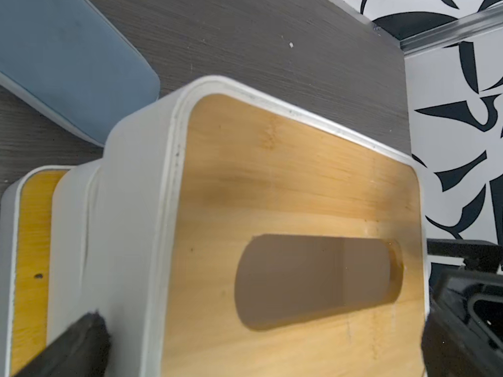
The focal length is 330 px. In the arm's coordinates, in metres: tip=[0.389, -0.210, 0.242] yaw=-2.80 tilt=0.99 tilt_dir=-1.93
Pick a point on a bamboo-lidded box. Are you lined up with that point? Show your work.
Bamboo-lidded box: pixel (248, 364)
Spot straight below the gripper: (239, 327)
Error right in the picture ≈ 0.005 m
Error up in the picture ≈ -0.010 m
Picture right, in the arm's axes = (cos(yaw), sin(yaw)) = (cos(-2.80), sin(-2.80)) = (-0.942, -0.335)
Picture up, in the arm's axes = (-sin(yaw), cos(yaw)) = (0.335, -0.942)
Move = error right × picture right + error up × picture up = 0.005 × (-0.942, -0.335) + (-0.010) × (0.335, -0.942) = (-0.008, 0.008) m
New position = tip + move = (0.389, -0.210) + (-0.008, 0.008) = (0.381, -0.202) m
Distance to move = √((-0.008)² + 0.008²) = 0.011 m
Lined up (within 0.02 m)? 0.011 < 0.02, so yes
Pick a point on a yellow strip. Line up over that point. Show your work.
Yellow strip: pixel (30, 298)
Spot straight below the gripper: (239, 327)
Error right in the picture ≈ -0.031 m
Error up in the picture ≈ -0.003 m
Picture right, in the arm's axes = (cos(yaw), sin(yaw)) = (cos(-2.80), sin(-2.80)) = (-0.942, -0.335)
Picture up, in the arm's axes = (-sin(yaw), cos(yaw)) = (0.335, -0.942)
Move = error right × picture right + error up × picture up = -0.031 × (-0.942, -0.335) + (-0.003) × (0.335, -0.942) = (0.028, 0.013) m
New position = tip + move = (0.389, -0.210) + (0.028, 0.013) = (0.417, -0.197) m
Distance to move = √(0.028² + 0.013²) = 0.031 m
Lined up before moving (within 0.02 m)? 0.031 ≥ 0.02, so no
